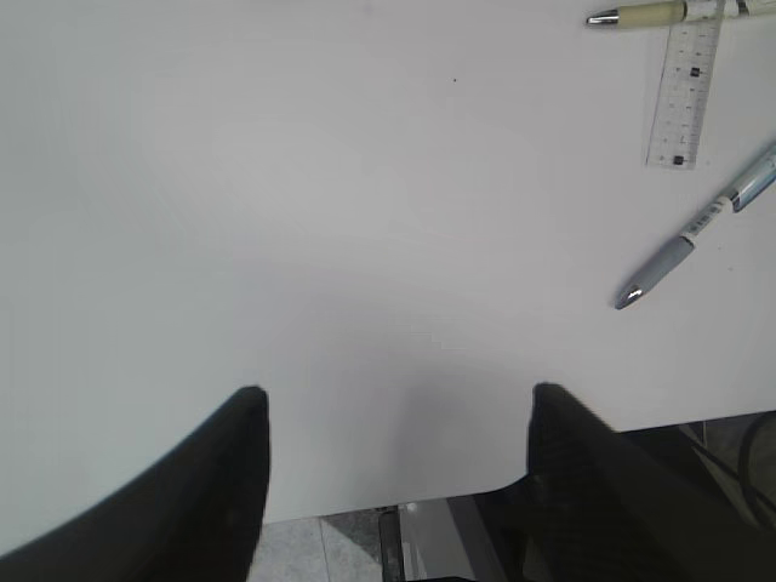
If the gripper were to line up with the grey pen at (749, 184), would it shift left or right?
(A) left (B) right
B
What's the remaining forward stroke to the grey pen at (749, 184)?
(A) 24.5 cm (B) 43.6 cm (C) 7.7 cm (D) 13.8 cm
A
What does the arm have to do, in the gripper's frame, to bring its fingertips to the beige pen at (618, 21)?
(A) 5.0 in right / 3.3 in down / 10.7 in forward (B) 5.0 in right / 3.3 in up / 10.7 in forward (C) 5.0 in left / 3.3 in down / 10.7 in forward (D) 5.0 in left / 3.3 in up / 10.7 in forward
B
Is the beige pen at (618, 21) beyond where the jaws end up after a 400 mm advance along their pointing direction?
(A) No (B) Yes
A
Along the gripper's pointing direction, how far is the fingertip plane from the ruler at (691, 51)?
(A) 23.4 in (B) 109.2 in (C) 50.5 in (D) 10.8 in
D
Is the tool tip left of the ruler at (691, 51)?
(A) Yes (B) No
A
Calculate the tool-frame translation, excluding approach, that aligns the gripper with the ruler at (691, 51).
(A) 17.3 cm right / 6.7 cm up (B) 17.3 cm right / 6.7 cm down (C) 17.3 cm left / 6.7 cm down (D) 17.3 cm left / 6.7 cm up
A
